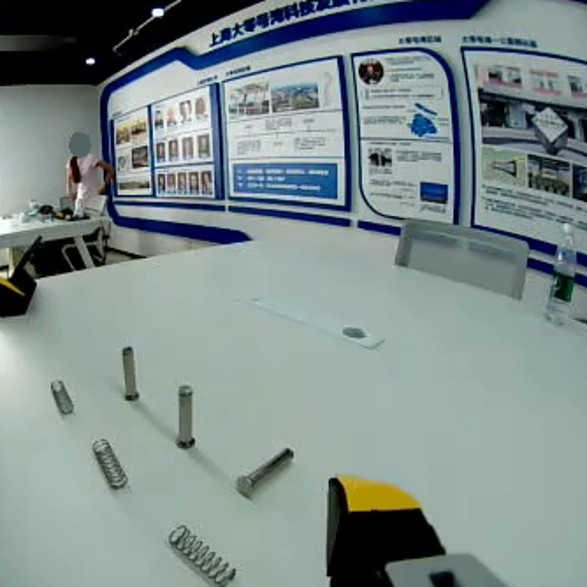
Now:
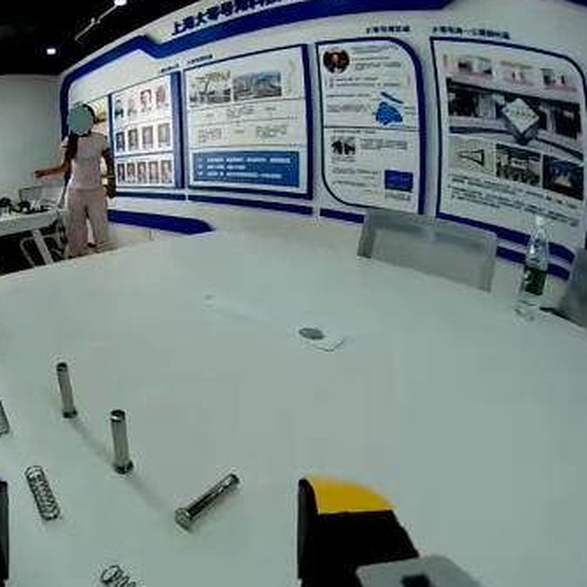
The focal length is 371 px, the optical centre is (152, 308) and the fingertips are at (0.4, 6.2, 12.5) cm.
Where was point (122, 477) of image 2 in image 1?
[184, 451]
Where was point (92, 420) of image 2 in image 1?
[152, 403]
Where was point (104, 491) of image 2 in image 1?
[168, 463]
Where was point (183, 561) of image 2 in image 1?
[245, 525]
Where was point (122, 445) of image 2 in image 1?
[186, 421]
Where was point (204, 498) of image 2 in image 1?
[264, 468]
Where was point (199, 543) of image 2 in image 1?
[259, 510]
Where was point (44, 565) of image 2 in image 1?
[110, 529]
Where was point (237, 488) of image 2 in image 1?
[291, 462]
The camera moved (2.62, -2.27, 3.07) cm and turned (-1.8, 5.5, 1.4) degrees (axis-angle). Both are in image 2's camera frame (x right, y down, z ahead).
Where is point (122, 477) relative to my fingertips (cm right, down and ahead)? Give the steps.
In image 1: (184, 451)
Lens distortion: too large to triangulate
Depth by eye ≈ 28.0 cm
Right of the camera ≈ -2.5 cm
Down from the camera ≈ 13.7 cm
Offset = (right, down, depth) − fingertips = (-2.5, 13.7, 28.0) − (0.4, 6.2, 12.5) = (-2.9, 7.5, 15.5) cm
Would closing now pinch that exact spot? no
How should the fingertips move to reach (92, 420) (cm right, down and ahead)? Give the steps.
In image 1: (152, 403)
Lens distortion: too large to triangulate
Depth by eye ≈ 35.0 cm
Right of the camera ≈ -5.9 cm
Down from the camera ≈ 11.0 cm
Offset = (right, down, depth) − fingertips = (-5.9, 11.0, 35.0) − (0.4, 6.2, 12.5) = (-6.3, 4.8, 22.5) cm
Would closing now pinch that exact spot? no
